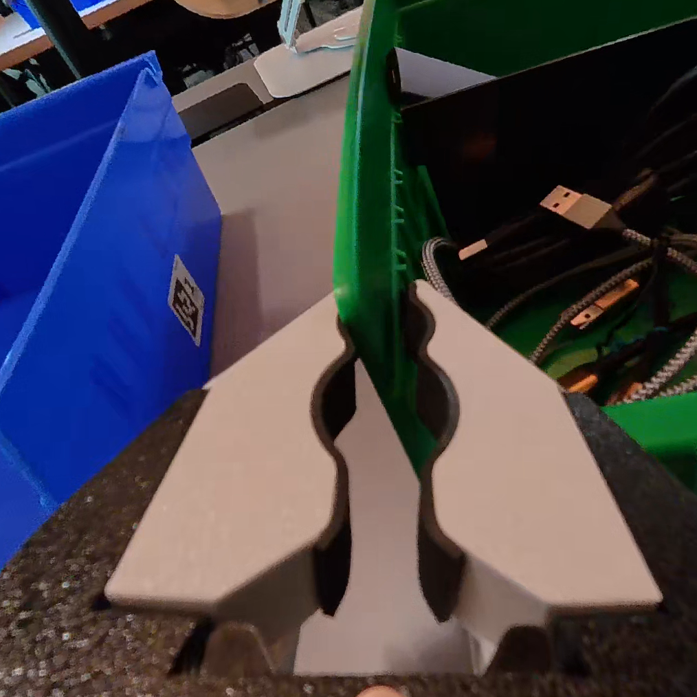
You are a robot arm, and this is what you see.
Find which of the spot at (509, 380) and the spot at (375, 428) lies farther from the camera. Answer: The spot at (375, 428)
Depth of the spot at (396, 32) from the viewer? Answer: About 12 inches
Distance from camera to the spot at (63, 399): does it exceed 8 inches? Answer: No
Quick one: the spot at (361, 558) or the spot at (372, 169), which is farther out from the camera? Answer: The spot at (361, 558)
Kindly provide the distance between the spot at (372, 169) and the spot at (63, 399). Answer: About 4 inches
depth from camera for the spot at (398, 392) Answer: About 5 inches
